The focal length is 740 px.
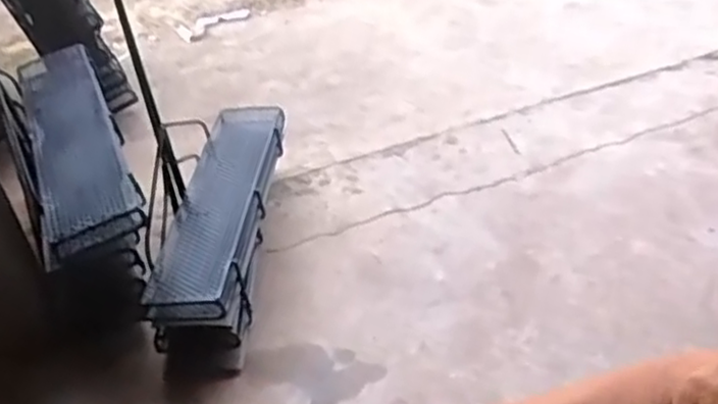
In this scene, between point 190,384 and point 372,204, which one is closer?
point 190,384

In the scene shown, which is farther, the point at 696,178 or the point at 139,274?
the point at 696,178

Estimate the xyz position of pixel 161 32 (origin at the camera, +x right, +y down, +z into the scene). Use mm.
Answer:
(-662, -570, 2467)

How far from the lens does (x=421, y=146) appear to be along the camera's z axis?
1.839 metres

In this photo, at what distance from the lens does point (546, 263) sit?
59.35 inches

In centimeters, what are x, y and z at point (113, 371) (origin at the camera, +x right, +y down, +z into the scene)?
(-44.7, 30.9, 133.9)

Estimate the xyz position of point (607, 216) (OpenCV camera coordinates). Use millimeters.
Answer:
(512, 30, 1516)

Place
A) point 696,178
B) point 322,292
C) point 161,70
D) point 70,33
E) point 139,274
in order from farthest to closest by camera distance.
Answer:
1. point 161,70
2. point 70,33
3. point 696,178
4. point 322,292
5. point 139,274

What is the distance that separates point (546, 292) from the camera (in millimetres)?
1418

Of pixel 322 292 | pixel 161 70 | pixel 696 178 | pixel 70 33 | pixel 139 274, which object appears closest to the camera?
pixel 139 274

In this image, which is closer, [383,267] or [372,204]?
[383,267]

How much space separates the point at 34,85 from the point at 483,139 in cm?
102.5

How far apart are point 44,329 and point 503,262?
34.00 inches

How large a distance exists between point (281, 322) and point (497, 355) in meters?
0.410

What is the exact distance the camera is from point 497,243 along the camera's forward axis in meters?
1.550

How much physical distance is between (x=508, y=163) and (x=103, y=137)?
0.936 meters

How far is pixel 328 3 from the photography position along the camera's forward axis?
274.4 cm

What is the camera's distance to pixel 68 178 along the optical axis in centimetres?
126.7

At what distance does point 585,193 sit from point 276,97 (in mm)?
972

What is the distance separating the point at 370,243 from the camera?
1.570 meters

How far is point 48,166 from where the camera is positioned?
51.70 inches

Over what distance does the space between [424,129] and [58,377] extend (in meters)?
1.064

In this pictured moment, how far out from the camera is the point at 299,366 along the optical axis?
51.14 inches
